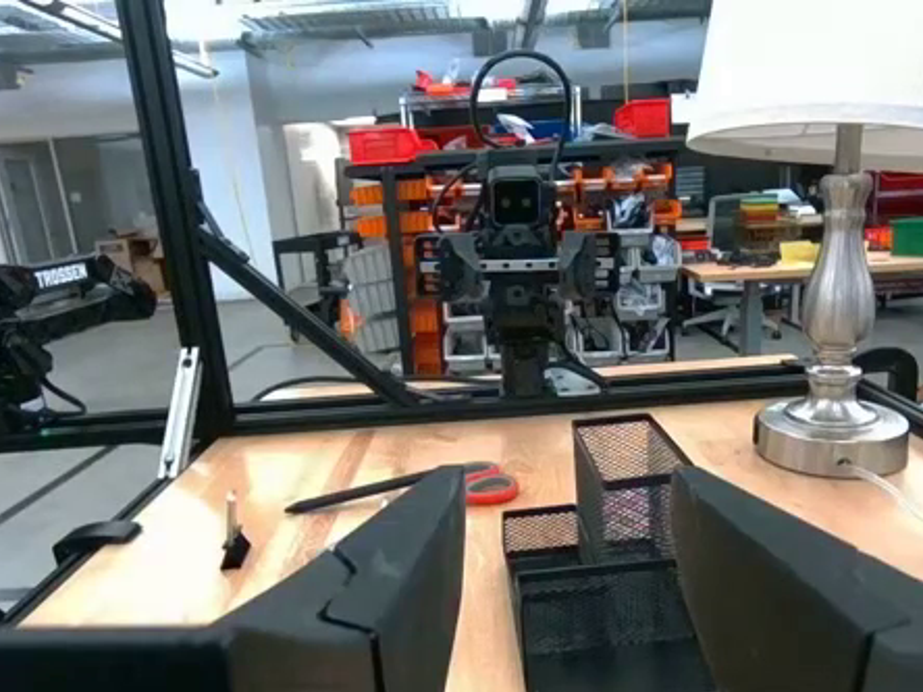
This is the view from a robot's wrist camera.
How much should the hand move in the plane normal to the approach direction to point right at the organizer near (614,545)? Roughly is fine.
You'd move 5cm right and 16cm down.
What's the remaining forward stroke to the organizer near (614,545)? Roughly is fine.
Still 22cm.
